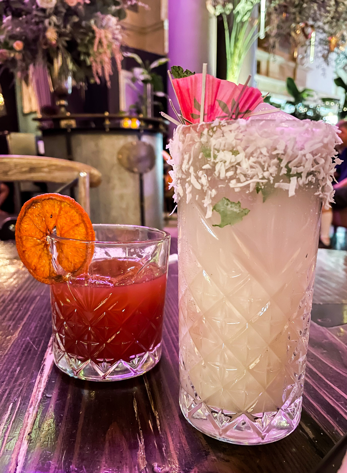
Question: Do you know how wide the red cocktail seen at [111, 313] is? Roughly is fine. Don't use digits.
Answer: seven centimetres

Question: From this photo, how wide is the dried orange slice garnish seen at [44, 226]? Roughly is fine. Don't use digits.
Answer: five centimetres

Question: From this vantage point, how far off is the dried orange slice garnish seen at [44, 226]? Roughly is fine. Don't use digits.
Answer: twenty-seven centimetres

